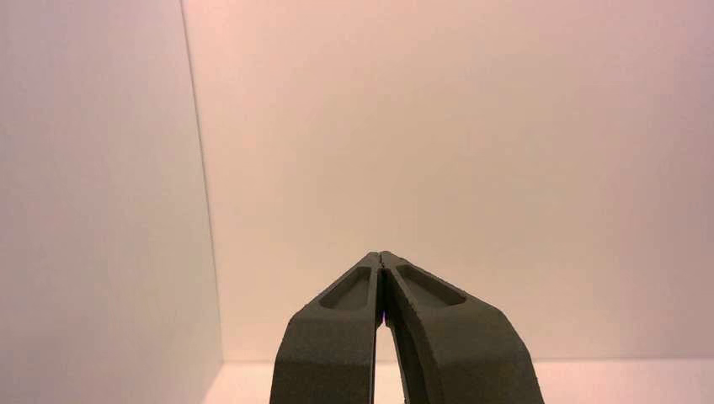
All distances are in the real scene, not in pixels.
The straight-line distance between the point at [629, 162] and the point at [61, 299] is 768 millimetres.
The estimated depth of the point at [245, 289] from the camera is 655 millimetres.
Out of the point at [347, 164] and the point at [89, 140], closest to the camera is the point at [89, 140].
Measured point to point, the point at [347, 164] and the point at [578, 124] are 363 millimetres apart.
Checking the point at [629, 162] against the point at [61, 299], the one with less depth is the point at [61, 299].
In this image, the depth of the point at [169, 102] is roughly 516 millimetres.
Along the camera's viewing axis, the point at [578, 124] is 556 millimetres out.
